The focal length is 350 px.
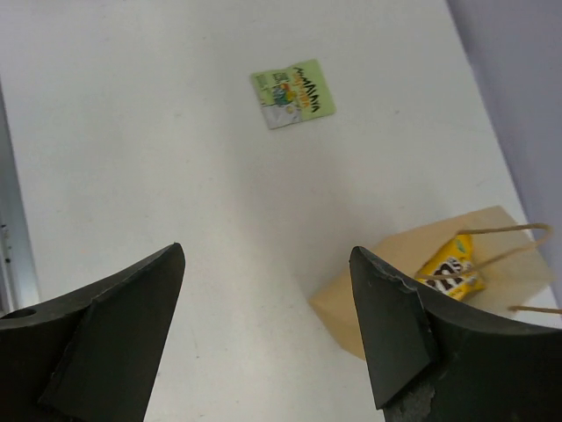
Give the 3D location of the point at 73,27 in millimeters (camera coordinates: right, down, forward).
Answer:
(-282, -255, 460)

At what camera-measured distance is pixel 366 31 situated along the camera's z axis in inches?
21.93

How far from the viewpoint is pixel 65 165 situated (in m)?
0.427

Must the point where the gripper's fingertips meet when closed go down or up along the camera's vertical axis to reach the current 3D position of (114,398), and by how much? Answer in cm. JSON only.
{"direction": "down", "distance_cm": 3.1}

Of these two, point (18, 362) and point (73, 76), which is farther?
point (73, 76)

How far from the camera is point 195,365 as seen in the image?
1.363 feet

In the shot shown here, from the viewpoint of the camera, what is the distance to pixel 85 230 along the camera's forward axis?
41.8 centimetres

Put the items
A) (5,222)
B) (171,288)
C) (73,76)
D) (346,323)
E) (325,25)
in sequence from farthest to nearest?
(325,25) → (73,76) → (5,222) → (346,323) → (171,288)

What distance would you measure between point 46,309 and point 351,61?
1.832 ft

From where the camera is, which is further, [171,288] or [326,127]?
[326,127]

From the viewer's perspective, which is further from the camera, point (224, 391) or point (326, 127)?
point (326, 127)

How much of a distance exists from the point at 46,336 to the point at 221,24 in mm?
541

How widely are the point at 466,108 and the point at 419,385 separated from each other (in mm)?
606

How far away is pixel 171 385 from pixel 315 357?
18.1 centimetres

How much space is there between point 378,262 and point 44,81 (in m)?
0.505

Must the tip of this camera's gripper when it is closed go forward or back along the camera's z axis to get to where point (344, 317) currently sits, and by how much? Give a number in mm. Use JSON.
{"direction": "forward", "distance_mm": 225}

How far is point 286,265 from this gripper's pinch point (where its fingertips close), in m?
0.315

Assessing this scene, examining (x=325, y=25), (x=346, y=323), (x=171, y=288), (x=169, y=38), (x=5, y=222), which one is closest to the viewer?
(x=171, y=288)

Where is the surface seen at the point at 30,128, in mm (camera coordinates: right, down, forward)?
(-315, -110, 426)

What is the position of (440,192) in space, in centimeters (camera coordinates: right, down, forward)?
(24.6, -3.7, 52.9)

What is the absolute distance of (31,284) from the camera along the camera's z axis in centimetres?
39.7

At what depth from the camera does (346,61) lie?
538 millimetres

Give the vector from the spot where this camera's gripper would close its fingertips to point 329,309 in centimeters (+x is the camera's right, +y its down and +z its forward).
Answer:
(6.3, 9.1, 25.1)

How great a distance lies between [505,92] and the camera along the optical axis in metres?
0.548

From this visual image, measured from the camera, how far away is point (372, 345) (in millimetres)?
115

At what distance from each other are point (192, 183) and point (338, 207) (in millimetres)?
204

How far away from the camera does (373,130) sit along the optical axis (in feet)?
1.723
